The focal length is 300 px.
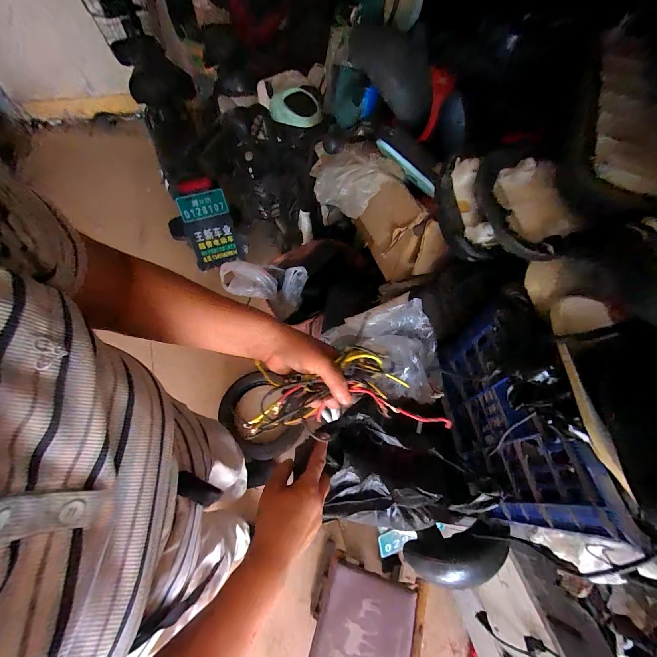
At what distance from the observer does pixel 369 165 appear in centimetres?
58.0

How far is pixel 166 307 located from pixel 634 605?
78.2 cm

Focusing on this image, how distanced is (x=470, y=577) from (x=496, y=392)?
0.29m

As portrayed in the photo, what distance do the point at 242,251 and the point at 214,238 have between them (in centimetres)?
33.9

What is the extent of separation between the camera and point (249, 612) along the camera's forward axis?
0.910 ft

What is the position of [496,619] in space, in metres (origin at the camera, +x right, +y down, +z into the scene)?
(0.433, 0.750, 0.772)

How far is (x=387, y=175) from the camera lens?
1.878 feet

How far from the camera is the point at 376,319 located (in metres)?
0.60

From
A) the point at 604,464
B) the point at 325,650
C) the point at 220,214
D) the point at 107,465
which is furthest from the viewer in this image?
the point at 220,214

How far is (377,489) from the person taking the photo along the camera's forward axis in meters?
0.47

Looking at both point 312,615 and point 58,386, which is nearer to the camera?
point 58,386

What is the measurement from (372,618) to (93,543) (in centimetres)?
88.4

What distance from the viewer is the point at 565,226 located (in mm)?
336

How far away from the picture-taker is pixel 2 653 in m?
0.14

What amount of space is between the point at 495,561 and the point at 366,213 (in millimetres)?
654

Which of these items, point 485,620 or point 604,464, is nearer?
point 604,464

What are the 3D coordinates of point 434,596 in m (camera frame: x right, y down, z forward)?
(0.380, 0.962, 1.078)

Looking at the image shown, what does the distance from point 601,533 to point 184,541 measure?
0.45 m

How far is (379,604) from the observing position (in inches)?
31.20

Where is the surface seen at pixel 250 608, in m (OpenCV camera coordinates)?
(-0.072, 0.261, 0.280)

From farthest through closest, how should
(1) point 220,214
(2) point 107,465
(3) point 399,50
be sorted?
(1) point 220,214 > (3) point 399,50 > (2) point 107,465

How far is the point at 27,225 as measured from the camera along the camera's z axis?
20.5 centimetres

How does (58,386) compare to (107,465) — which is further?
(107,465)
